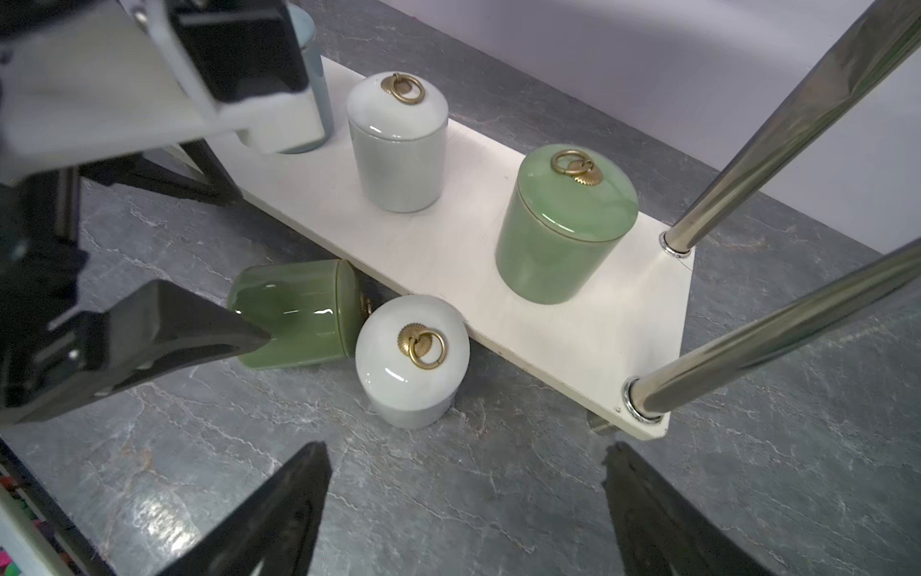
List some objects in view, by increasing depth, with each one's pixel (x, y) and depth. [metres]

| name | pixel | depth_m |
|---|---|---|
| green ceramic jar | [569, 206] | 0.194 |
| white ceramic jar | [412, 354] | 0.198 |
| green ceramic jar | [315, 312] | 0.215 |
| white ceramic jar | [398, 121] | 0.224 |

